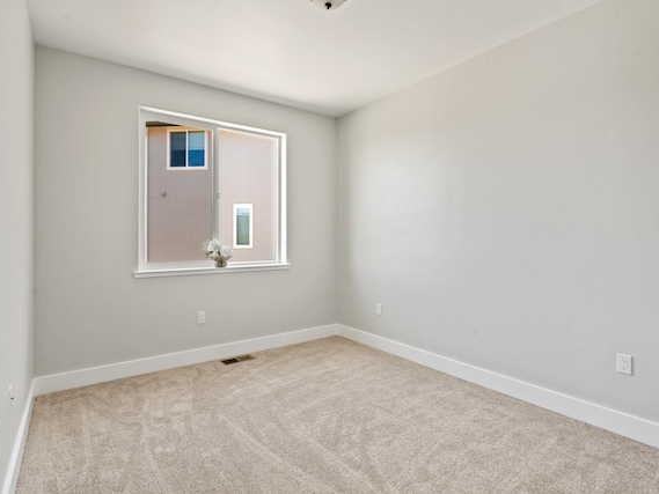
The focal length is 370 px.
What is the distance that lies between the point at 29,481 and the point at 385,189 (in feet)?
10.9

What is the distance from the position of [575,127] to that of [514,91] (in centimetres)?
53

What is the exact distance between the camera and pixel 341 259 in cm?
440

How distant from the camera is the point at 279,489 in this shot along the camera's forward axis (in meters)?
1.70

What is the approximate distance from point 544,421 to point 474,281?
1.07 m

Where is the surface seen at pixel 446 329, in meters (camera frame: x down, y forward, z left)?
(0.71, 3.21, -1.01)

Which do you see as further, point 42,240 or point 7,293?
point 42,240

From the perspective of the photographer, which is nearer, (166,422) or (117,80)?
(166,422)

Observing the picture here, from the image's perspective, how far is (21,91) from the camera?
2.07 m

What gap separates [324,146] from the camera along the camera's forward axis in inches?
171

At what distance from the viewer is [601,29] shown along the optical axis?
227cm

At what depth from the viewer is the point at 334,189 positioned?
14.6 feet

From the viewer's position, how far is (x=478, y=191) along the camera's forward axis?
296 cm

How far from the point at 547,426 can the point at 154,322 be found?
9.96 ft

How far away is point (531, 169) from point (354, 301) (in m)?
2.27

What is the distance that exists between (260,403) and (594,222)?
97.8 inches

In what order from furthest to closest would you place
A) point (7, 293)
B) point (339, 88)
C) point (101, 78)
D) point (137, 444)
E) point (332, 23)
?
point (339, 88)
point (101, 78)
point (332, 23)
point (137, 444)
point (7, 293)

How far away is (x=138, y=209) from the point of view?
10.3 ft

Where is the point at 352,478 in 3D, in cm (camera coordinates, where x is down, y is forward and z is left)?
(111, 178, -11)

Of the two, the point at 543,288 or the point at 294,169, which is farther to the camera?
the point at 294,169

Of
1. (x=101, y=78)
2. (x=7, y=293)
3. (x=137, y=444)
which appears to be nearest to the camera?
(x=7, y=293)

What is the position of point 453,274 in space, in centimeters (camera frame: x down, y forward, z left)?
(23, 315, -105)

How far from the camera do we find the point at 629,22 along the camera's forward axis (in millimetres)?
2162
